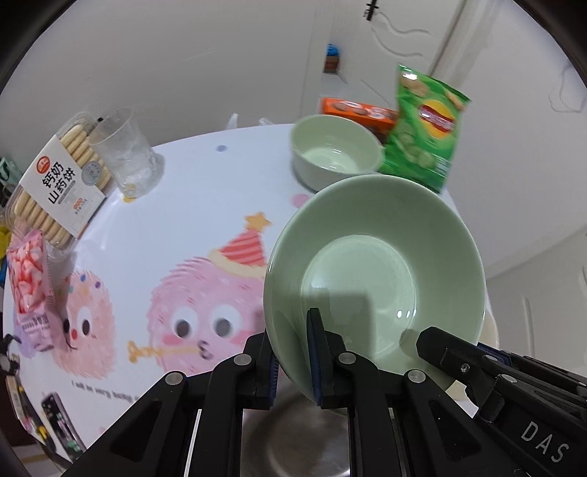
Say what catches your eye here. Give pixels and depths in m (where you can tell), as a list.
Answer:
- white door [415, 48]
- biscuit tray [58, 176]
- pink sweet packet [31, 279]
- wide green bowl [373, 271]: 0.137 m
- round white table [205, 190]: 0.276 m
- clear cup [123, 150]

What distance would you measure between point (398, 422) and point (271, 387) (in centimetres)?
4.7

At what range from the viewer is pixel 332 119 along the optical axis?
268 mm

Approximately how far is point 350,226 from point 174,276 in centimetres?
20.2

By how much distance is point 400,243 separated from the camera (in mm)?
133

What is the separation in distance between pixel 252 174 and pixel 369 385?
0.944 feet

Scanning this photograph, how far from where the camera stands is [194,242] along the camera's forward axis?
0.814ft

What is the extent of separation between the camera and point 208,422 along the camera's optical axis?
0.151ft

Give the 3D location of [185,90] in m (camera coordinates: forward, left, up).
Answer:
(0.628, 0.428, 0.656)

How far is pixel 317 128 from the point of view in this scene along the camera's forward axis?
0.274 metres

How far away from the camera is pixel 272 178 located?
29.0cm

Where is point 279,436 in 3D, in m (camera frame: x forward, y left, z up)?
(0.179, 0.016, -0.183)

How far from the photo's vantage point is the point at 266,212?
270 millimetres

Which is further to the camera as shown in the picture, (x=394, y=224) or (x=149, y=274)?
(x=149, y=274)

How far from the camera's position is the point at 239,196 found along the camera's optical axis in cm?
27.5

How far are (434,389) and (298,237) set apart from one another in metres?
0.083

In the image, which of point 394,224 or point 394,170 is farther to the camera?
point 394,170
